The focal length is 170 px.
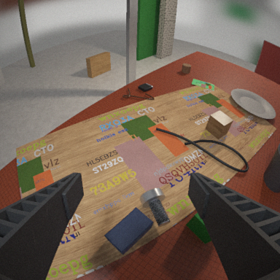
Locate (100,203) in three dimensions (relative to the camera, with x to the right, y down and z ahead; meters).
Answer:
(-0.064, 0.103, 0.257)

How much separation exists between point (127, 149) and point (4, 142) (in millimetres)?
1499

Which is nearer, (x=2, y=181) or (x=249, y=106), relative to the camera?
(x=2, y=181)

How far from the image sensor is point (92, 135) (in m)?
0.366

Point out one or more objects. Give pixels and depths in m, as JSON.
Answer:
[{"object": "bolt", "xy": [155, 205], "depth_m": 0.232}, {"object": "card", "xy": [203, 84], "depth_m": 0.579}, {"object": "block", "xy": [129, 230], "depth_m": 0.199}, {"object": "plug", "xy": [145, 87], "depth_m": 0.516}]

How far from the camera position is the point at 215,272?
178 millimetres

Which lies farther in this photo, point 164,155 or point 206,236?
point 164,155

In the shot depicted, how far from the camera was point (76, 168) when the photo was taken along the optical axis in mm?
302

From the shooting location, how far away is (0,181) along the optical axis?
26.4 cm

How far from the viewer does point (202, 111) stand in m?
0.449

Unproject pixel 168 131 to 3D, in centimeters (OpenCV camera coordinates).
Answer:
(6.5, -1.9, 37.6)

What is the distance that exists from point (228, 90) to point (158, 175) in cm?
47.8

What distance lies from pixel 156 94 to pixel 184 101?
0.292 ft

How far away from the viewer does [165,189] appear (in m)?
0.280

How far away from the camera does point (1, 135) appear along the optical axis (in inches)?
49.54

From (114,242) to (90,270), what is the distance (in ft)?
0.210

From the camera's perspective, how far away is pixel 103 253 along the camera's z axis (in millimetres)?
199

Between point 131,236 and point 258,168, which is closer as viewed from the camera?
point 131,236
